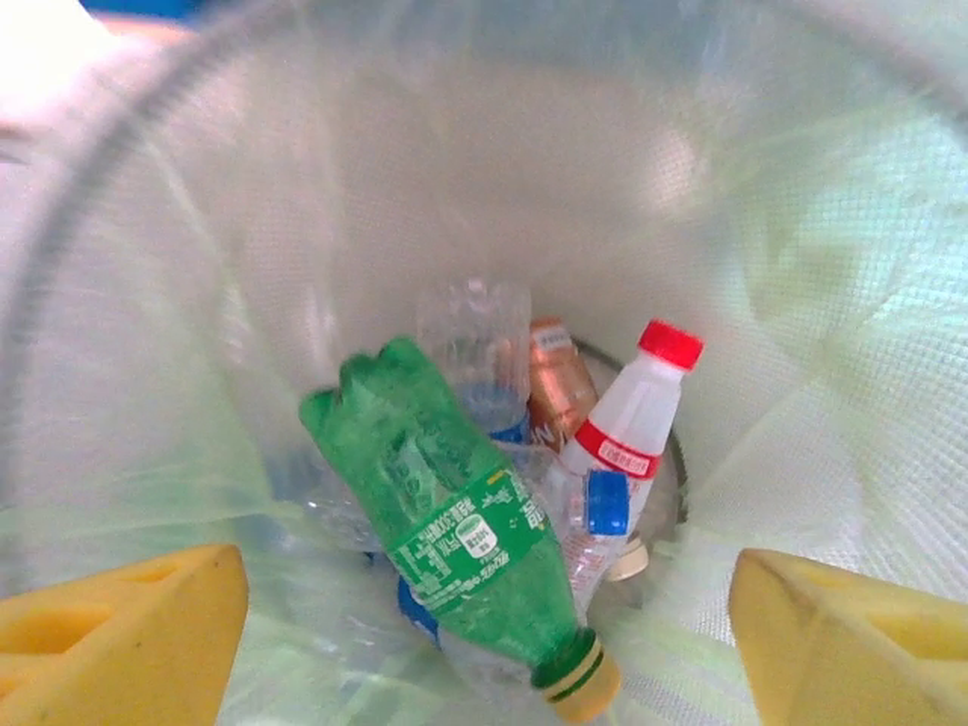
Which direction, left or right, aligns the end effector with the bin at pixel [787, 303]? right
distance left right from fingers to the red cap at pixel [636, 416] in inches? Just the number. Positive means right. 2.8
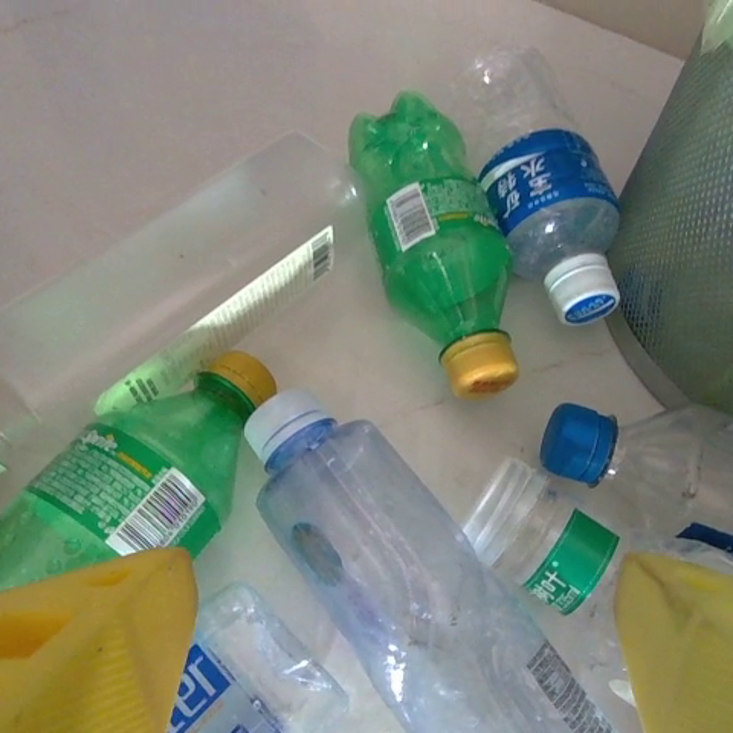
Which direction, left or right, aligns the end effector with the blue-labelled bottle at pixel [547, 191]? right
